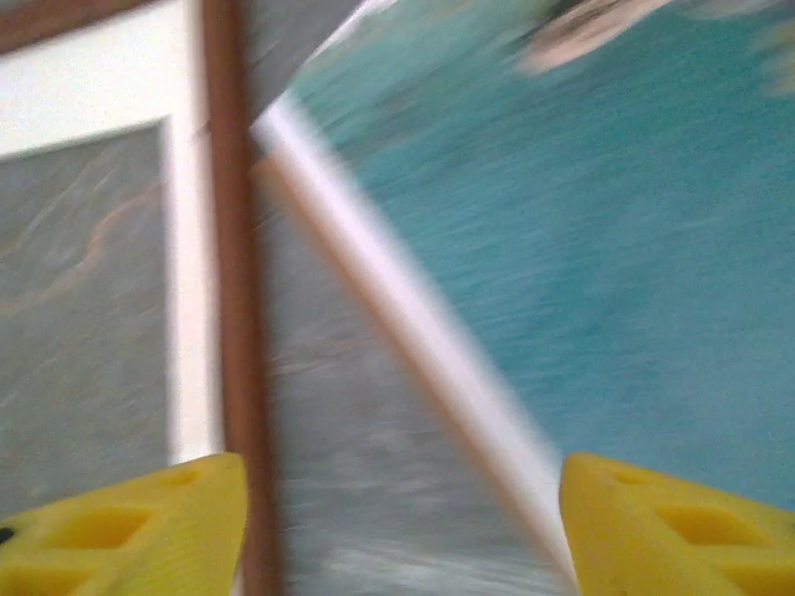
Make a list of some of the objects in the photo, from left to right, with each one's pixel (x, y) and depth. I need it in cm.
1. brown wooden picture frame: [245, 383], 20.2 cm
2. teal canvas painting: [613, 224], 15.9 cm

